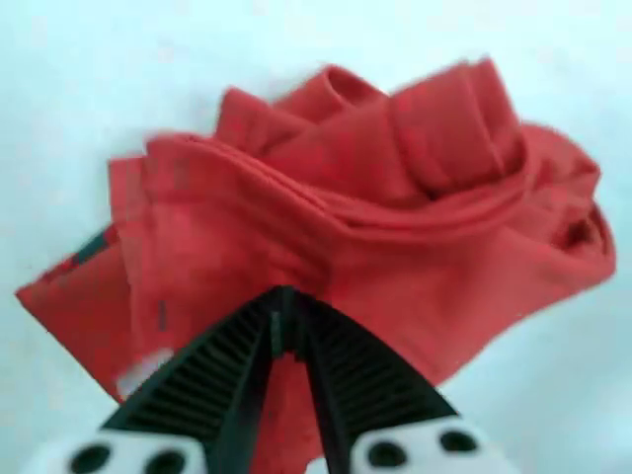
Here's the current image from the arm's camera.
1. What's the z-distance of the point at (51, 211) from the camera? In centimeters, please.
15.9 cm, roughly.
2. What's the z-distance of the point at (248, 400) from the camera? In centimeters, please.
9.5 cm, roughly.
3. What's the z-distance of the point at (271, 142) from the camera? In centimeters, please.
13.1 cm, roughly.
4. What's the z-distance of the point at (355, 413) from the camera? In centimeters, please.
8.4 cm, roughly.
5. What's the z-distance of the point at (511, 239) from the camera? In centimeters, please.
12.9 cm, roughly.
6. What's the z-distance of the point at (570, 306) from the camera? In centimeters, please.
17.1 cm, roughly.
